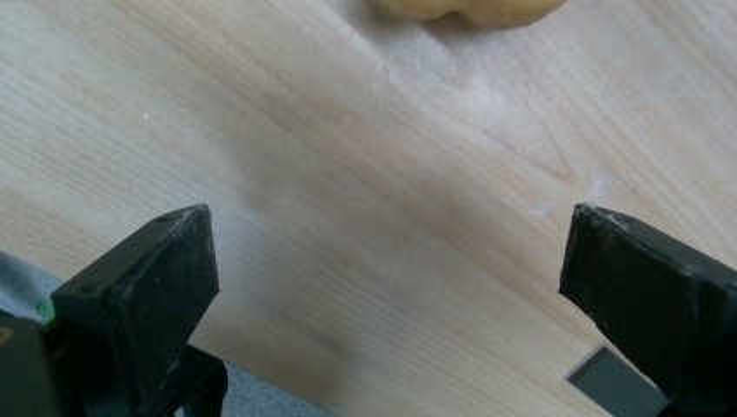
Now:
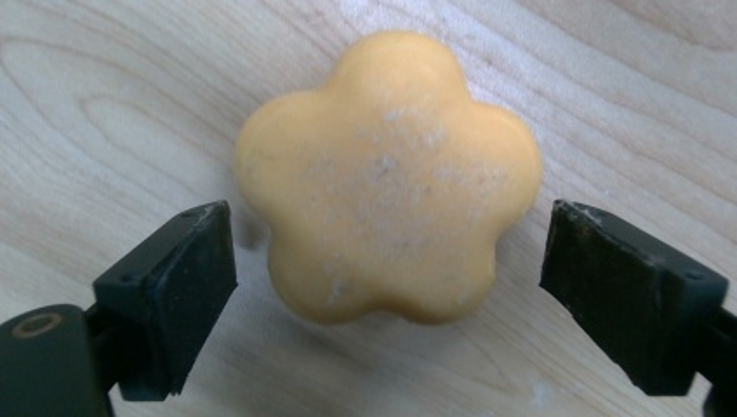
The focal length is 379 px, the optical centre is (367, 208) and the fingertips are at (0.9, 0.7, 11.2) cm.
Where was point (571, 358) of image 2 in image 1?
[631, 144]
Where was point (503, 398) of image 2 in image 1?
[562, 188]
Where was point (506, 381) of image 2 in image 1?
[567, 168]
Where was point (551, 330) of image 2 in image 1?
[615, 110]
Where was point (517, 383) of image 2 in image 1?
[577, 171]
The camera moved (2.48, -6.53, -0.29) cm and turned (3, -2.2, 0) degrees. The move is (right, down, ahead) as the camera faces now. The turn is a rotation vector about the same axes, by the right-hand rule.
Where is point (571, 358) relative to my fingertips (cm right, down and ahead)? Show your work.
Same point in image 1: (631, 144)
Lens distortion: small
With the camera's turn undone = (631, 144) rotated by (-3, 2.2, 0) degrees = (651, 163)
Disparity in y = 163 - 358 = -195 px
Pixels from centre = 163 - 208 = -45 px
Depth = (focal length * move down - pixels from centre * move ahead) / disparity = (379 * (-6.53) - (-45) * (-0.29)) / (-195) = (-2474.87 - 13.05) / (-195) = -2487.92 / (-195) = 12.8 cm
Right of the camera = (x - centre x) * depth / focal length = (571 - 367) * 12.8 / 379 = 6.9 cm
Down from the camera = (y - centre y) * depth / focal length = (358 - 208) * 12.8 / 379 = 5.1 cm
From the fingertips = (right, down, depth) - fingertips = (6.9, 5.1, 12.8) - (0.9, 0.7, 11.2) = (6.0, 4.4, 1.6) cm
Between the fingers? no
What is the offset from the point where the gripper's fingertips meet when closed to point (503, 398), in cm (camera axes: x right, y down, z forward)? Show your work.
Same point in image 1: (562, 188)
Lens distortion: small
With the camera's turn undone = (562, 188) rotated by (-3, 2.2, 0) degrees = (580, 208)
Disparity in y = 208 - 398 = -190 px
Pixels from centre = 208 - 208 = 0 px
Depth = (focal length * move down - pixels from centre * move ahead) / disparity = (379 * (-6.53) - 0 * (-0.29)) / (-190) = (-2474.87 - 0) / (-190) = -2474.87 / (-190) = 13.0 cm
Right of the camera = (x - centre x) * depth / focal length = (503 - 367) * 13.0 / 379 = 4.7 cm
Down from the camera = (y - centre y) * depth / focal length = (398 - 208) * 13.0 / 379 = 6.5 cm
From the fingertips = (right, down, depth) - fingertips = (4.7, 6.5, 13.0) - (0.9, 0.7, 11.2) = (3.8, 5.8, 1.8) cm
Between the fingers? no
